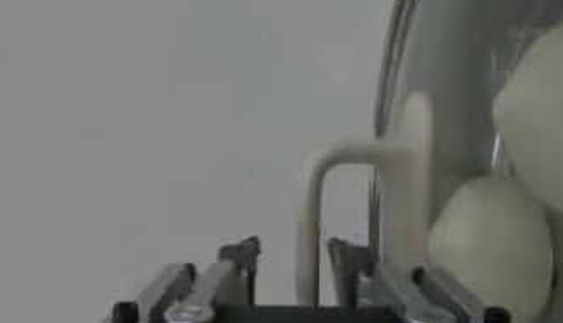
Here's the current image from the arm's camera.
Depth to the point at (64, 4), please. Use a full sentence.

The picture puts the point at (64, 4) at a depth of 48.9 centimetres.

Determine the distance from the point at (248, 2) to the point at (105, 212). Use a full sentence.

The estimated distance from the point at (105, 212) to the point at (248, 2) is 23.5 centimetres.

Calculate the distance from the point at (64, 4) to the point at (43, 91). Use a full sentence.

The point at (64, 4) and the point at (43, 91) are 8.1 centimetres apart.

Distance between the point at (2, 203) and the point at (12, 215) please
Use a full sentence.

The actual distance between the point at (2, 203) and the point at (12, 215) is close to 1.4 centimetres.

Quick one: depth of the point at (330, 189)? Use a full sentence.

The scene depth at the point at (330, 189) is 54.5 centimetres.

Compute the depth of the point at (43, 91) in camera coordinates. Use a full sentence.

The camera's distance to the point at (43, 91) comes out to 50.4 centimetres.

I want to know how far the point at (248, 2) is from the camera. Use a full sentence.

From the lens, the point at (248, 2) is about 49.8 centimetres away.

